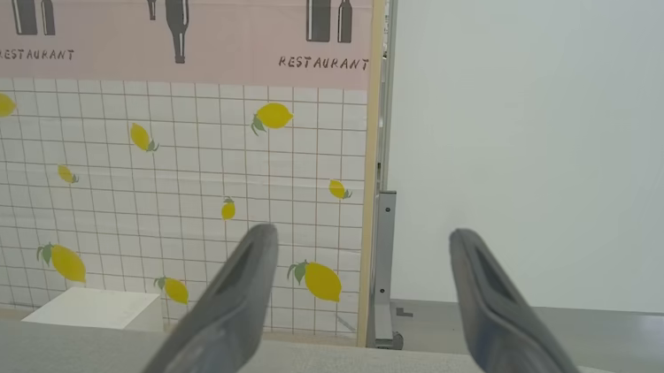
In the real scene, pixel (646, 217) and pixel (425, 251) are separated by 51.3 centimeters, point to point.
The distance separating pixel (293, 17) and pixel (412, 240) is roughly 56.8 centimeters.
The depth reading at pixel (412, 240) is 105.8 centimeters.
